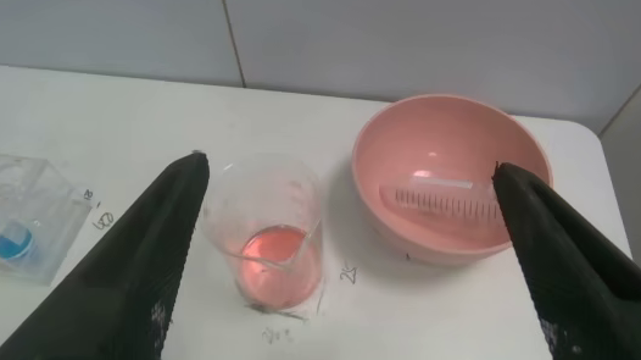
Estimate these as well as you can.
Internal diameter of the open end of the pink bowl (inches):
5.6 inches
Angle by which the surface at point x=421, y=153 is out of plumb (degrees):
48°
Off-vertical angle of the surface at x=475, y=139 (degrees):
33°
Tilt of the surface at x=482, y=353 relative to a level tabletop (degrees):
0°
